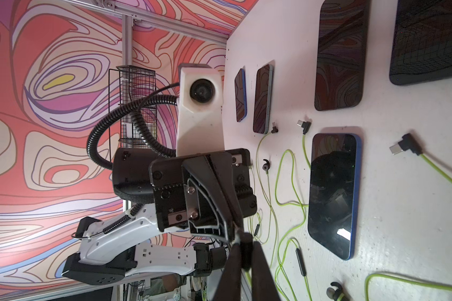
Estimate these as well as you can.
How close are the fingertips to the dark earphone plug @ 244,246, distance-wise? Estimated at 12 mm.
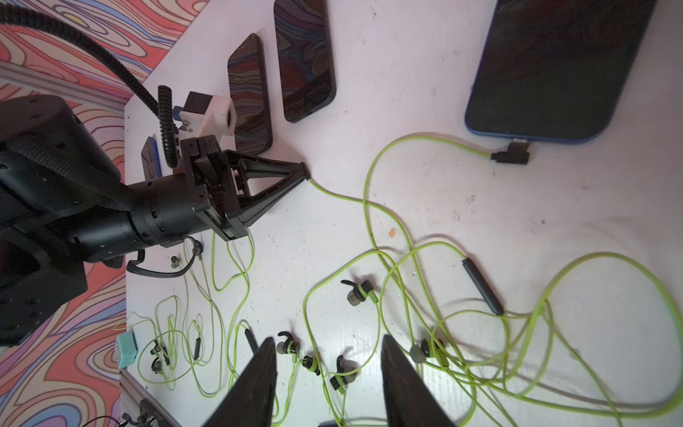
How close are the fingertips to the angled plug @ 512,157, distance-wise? Estimated at 159 mm.
